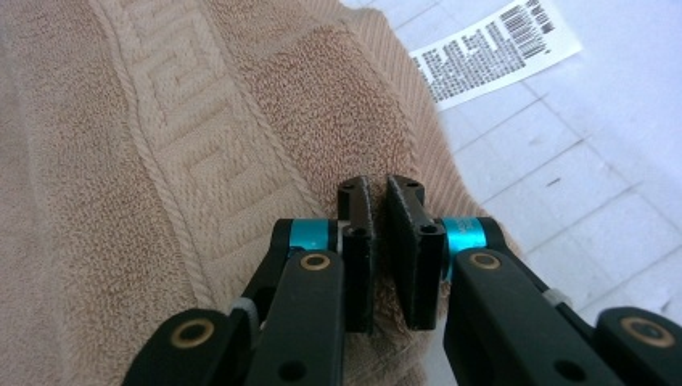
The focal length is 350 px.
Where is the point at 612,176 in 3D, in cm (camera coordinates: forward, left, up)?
(10.4, -8.2, 0.5)

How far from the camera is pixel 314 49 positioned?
13.5 centimetres

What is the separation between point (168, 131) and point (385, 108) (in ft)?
0.278

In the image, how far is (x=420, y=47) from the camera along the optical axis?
0.438 feet

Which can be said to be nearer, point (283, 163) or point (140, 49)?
point (283, 163)

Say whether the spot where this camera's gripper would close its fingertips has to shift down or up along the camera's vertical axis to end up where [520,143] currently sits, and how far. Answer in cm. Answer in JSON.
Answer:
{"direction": "up", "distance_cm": 2.2}

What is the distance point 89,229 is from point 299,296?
0.099m

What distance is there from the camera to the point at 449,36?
0.439 ft

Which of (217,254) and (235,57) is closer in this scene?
(217,254)

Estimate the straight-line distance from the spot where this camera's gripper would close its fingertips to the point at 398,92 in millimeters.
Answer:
41

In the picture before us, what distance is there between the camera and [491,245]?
0.079 m

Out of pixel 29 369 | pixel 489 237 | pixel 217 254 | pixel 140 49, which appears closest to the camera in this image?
pixel 489 237

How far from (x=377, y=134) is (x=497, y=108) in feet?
0.147

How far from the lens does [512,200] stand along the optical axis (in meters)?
0.108

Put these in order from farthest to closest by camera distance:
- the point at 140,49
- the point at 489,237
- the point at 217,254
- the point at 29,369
1. the point at 140,49
2. the point at 29,369
3. the point at 217,254
4. the point at 489,237

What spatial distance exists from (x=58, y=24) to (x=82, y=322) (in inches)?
6.72

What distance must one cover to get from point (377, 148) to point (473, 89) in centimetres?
4.6

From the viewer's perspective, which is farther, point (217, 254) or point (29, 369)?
point (29, 369)

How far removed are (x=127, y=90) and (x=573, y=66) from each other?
0.179 metres

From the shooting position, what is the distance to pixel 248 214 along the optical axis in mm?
107

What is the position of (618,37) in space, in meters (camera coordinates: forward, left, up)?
(0.119, -0.096, 0.053)

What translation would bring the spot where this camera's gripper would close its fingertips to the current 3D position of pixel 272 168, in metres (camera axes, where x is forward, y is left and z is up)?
(0.000, 0.031, 0.014)

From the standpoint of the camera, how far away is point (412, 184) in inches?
3.75

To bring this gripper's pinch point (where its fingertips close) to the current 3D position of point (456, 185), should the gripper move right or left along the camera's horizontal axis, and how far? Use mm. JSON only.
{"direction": "right", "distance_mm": 25}

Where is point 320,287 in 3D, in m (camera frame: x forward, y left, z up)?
(0.064, 0.004, -0.017)

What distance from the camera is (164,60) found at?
0.160 meters

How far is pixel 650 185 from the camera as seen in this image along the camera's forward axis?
0.101m
